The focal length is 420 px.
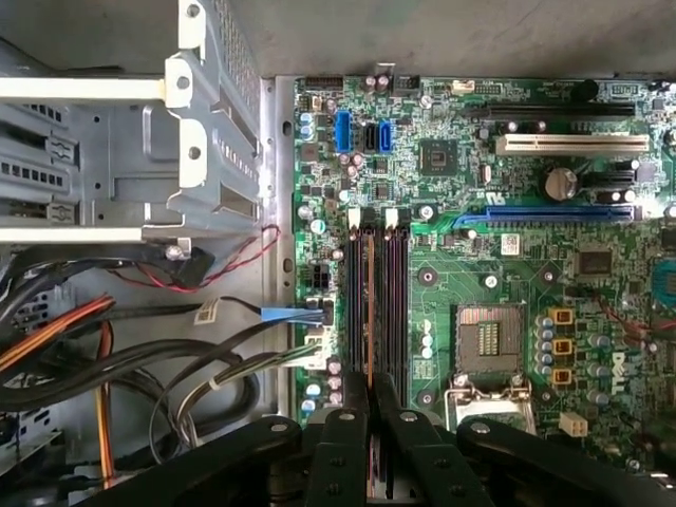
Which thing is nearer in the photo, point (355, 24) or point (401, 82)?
point (355, 24)

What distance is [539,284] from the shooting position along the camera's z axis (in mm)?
257

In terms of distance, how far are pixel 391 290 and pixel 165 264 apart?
12.5 centimetres

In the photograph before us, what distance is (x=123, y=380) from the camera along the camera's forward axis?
0.219 m

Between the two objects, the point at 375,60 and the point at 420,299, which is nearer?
the point at 375,60

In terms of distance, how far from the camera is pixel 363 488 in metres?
0.078

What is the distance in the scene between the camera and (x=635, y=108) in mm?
255

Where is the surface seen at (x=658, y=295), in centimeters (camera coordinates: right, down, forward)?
(19.9, 2.3, 25.7)

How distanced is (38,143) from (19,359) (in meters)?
0.114

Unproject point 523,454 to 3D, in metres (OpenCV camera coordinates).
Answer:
(0.041, 0.044, 0.093)

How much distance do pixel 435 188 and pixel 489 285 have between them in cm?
6.7

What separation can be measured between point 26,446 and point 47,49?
0.212 meters

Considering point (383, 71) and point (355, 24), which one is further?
point (383, 71)

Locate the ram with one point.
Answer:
(370, 306)

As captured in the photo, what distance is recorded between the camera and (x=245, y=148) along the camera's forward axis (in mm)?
197

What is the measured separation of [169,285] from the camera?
0.207 metres

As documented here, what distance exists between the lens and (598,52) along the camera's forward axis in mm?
224

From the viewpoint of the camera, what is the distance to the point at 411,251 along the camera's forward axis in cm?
25.2
